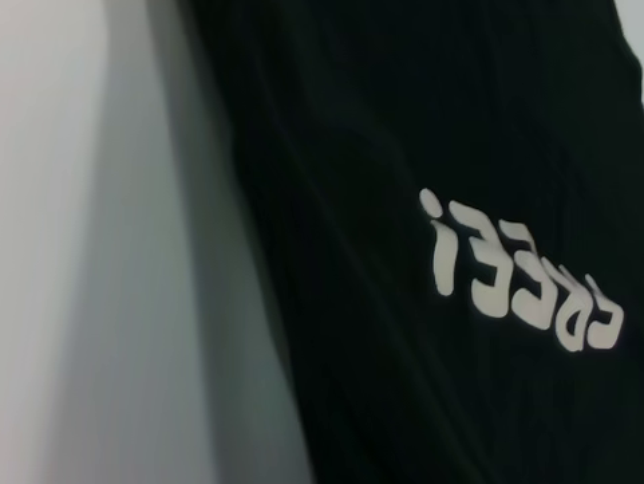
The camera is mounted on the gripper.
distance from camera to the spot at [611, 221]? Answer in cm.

49.2cm

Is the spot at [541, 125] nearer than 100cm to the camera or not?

yes

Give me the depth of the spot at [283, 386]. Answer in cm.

23.8cm

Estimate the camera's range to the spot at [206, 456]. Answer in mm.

208mm

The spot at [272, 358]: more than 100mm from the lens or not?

yes

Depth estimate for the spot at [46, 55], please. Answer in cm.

21.5cm

